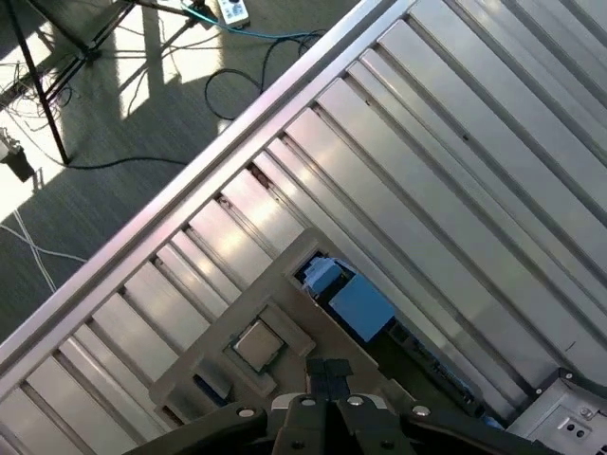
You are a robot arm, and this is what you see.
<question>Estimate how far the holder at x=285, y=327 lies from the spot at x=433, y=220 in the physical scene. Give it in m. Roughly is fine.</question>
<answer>0.16</answer>
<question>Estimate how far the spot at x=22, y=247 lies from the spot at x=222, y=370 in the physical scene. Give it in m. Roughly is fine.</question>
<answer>1.17</answer>
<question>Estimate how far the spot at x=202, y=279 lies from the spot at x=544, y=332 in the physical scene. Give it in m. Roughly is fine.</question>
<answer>0.31</answer>
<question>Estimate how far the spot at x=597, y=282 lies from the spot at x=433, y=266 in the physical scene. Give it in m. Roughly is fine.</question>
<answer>0.15</answer>
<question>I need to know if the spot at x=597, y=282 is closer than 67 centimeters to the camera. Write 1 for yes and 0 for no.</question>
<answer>1</answer>
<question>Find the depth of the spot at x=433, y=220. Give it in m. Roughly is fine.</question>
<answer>0.34</answer>
